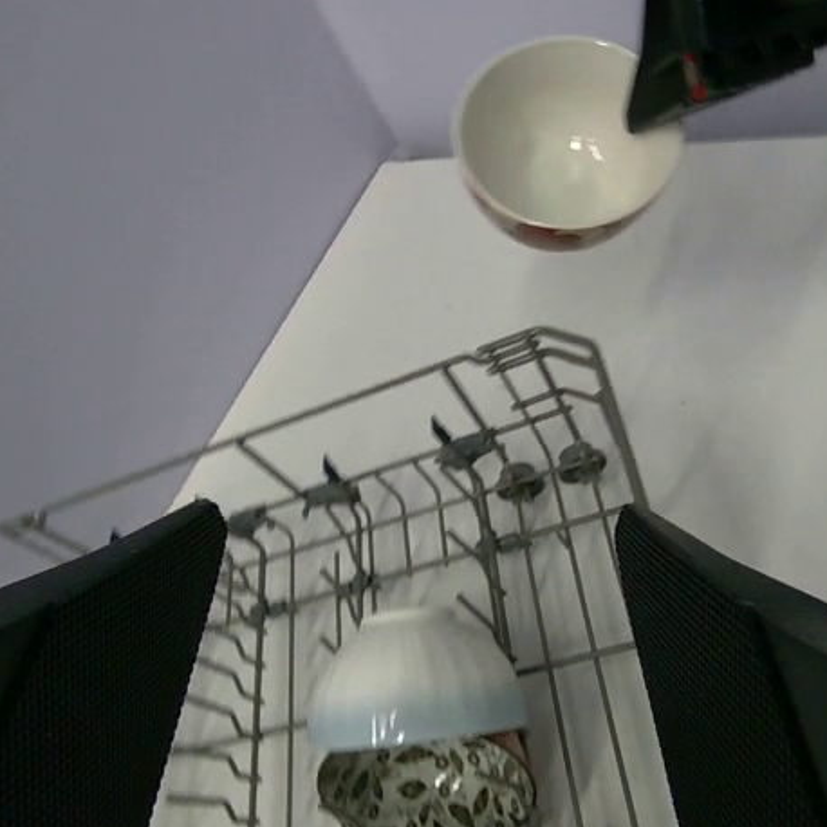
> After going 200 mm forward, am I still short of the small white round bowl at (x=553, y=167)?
yep
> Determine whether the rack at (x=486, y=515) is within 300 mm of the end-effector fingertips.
nope
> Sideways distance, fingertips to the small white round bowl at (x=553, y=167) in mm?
right by 65 mm
